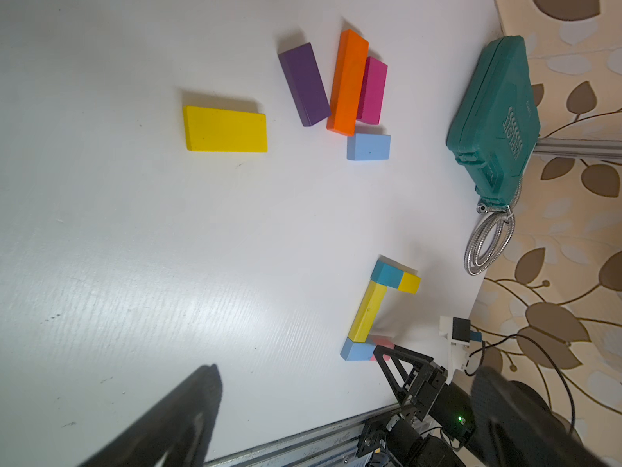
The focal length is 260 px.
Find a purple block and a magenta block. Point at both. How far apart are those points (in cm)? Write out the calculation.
Purple block: pixel (296, 60), depth ~ 23.0 cm
Magenta block: pixel (375, 76), depth ~ 28.6 cm
Gap in the image plane ~ 7.7 cm
Depth gap = 28.6 - 23.0 = 5.6 cm
Distance = sqrt(gap in the image plane**2 + depth gap**2) = sqrt(7.7**2 + 5.6**2) = 9.5 cm
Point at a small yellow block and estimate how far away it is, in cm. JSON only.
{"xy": [411, 282], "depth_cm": 44.5}
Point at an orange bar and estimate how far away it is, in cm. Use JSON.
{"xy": [354, 47], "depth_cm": 26.1}
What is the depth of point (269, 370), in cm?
31.3
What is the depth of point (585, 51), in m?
0.473
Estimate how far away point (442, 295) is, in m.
0.571
